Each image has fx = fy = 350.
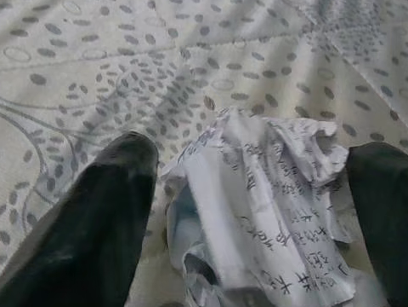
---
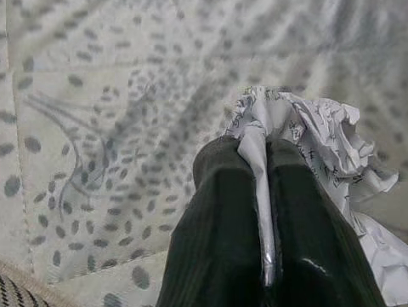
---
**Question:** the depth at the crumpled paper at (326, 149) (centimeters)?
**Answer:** Its depth is about 10.8 centimeters.

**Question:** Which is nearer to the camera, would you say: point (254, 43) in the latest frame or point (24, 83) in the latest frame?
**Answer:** That's point (24, 83) in the latest frame.

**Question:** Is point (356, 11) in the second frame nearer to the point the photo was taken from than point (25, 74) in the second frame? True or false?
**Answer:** False.

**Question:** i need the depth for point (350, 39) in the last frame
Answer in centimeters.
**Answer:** The camera is 24.8 centimeters from point (350, 39) in the last frame.

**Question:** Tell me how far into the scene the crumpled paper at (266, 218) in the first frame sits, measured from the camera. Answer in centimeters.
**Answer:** Around 8.9 centimeters.

